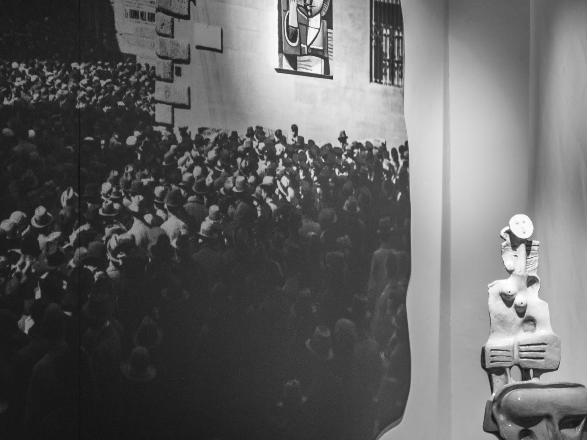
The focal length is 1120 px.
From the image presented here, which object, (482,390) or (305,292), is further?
(482,390)

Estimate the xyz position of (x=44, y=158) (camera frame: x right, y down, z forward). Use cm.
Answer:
(-63, -16, 281)

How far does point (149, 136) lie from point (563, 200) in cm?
187

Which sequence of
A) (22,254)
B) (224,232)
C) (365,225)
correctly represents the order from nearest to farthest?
(22,254) → (224,232) → (365,225)

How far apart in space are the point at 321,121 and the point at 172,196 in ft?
2.77

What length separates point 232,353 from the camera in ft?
11.5

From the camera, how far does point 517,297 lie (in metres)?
3.59

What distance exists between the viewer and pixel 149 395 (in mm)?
3165

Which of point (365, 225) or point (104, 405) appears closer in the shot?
point (104, 405)

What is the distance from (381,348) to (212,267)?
1070mm

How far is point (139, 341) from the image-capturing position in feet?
10.3

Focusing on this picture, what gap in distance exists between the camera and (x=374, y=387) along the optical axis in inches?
166

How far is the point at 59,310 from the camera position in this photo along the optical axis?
113 inches

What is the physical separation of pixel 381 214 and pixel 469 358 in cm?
86

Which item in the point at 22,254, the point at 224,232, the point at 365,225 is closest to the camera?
the point at 22,254

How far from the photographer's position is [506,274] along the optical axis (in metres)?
4.56

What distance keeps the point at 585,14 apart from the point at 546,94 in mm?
336

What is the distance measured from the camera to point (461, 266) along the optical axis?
4.67 metres

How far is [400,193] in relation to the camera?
434 centimetres

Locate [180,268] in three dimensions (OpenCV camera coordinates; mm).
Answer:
(-332, 141, 3284)

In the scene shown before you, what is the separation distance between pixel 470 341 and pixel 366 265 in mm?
778

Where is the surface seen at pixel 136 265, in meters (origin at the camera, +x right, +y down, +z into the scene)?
(-0.44, 0.13, 3.12)

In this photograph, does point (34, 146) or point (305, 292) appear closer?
point (34, 146)
